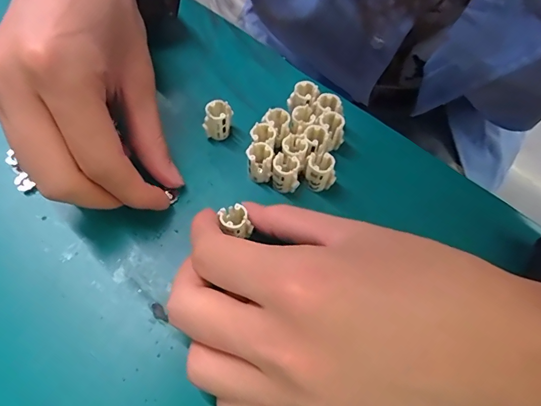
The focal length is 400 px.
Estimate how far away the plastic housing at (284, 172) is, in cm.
22.9
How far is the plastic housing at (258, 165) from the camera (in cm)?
23.4
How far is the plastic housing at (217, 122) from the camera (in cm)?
24.7
